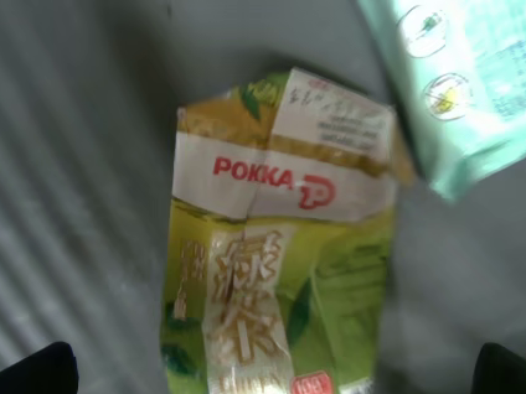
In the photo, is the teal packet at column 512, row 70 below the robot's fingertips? no
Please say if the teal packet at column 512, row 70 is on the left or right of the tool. right
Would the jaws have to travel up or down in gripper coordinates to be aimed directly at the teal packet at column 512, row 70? up
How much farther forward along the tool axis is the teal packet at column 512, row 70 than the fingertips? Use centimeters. 4.5 cm
